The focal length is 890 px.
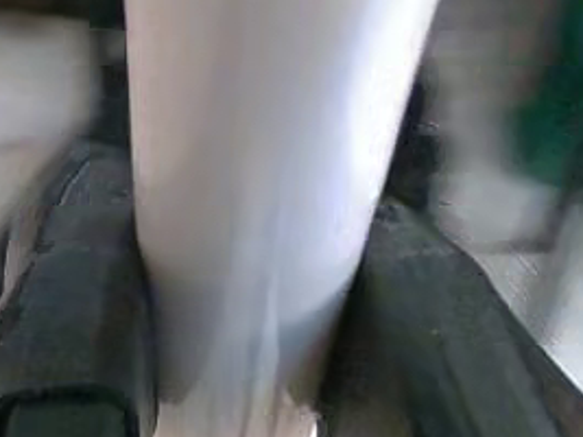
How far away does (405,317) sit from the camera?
72mm

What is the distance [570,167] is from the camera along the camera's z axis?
2.958 ft

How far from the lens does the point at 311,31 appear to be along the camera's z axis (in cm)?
6.0

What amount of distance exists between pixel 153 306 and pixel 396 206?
24mm

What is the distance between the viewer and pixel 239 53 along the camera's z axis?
61 mm

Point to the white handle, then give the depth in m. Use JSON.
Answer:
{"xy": [250, 195], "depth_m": 0.069}

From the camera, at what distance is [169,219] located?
0.07 meters

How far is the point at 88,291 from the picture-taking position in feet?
0.24

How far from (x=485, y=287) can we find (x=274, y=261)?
0.02 meters

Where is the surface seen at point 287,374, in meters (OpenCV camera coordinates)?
(-0.001, 0.015, 0.087)

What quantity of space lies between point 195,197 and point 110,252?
11 mm

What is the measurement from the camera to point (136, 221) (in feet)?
0.26

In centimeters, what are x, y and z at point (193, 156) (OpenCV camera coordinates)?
(-0.8, -0.5, 6.8)

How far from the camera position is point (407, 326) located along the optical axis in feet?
0.23
